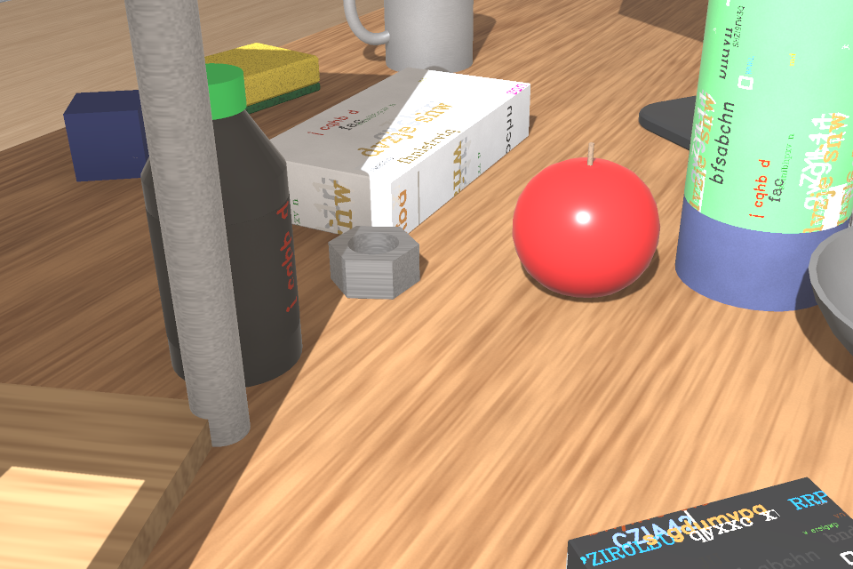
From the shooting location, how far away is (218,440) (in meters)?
0.352

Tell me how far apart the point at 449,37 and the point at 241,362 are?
0.491 m

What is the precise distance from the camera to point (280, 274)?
37.7 centimetres

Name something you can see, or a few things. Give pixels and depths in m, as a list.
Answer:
- block (107, 135): 0.575 m
- nut (374, 268): 0.443 m

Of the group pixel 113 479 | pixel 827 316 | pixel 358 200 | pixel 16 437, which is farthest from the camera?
pixel 358 200

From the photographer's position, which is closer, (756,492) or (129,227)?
(756,492)

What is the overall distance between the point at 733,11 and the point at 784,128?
5.3 cm

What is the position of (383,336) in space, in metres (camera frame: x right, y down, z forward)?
(-0.019, 0.023, 0.421)

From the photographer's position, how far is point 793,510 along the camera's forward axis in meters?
0.280

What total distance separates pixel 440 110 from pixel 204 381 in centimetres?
29.4

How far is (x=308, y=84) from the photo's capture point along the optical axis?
737 millimetres

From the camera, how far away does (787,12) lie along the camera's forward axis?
37.6 centimetres

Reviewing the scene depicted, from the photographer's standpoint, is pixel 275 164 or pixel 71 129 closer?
pixel 275 164

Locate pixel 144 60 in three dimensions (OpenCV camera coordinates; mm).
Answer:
(-85, -68, 285)

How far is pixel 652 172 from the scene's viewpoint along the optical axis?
23.20 inches

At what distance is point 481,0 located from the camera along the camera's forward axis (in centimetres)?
103.5

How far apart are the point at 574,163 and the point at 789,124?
3.66 inches

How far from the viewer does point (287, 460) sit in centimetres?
34.6
